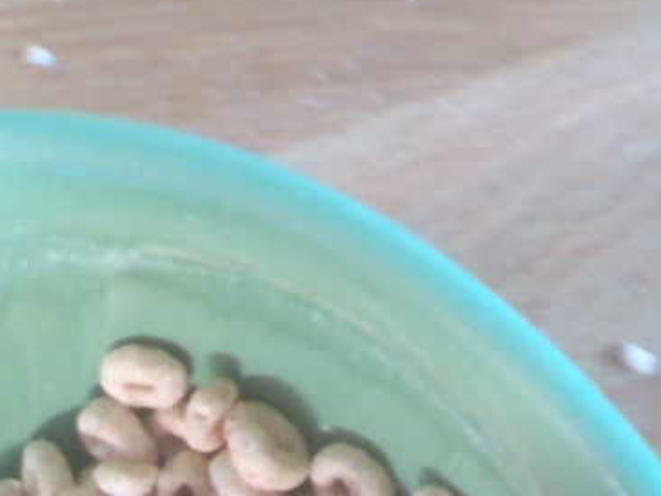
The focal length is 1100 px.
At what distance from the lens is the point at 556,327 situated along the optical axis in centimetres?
16.7

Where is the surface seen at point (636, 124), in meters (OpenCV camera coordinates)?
(0.046, -0.019, 0.164)

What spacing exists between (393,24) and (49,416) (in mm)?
81

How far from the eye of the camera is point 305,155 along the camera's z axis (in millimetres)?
174

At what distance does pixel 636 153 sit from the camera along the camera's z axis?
164 mm

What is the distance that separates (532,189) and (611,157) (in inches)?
0.49

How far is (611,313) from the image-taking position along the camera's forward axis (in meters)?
0.165

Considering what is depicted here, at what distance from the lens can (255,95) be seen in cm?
17.6

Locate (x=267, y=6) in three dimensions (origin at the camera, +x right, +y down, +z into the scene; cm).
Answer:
(-1.0, -3.9, 17.5)

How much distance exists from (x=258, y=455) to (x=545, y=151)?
62mm

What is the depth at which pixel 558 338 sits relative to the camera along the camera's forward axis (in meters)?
0.167

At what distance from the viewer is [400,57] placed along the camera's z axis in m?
0.171

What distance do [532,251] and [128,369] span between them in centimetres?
6.3

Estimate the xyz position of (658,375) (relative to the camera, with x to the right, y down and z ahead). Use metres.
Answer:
(0.048, 0.019, 0.163)

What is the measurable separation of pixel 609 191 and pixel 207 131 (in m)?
0.064

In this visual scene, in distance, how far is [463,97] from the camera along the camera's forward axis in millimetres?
169

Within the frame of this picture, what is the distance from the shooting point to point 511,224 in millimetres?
168

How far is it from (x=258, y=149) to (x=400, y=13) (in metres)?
0.031
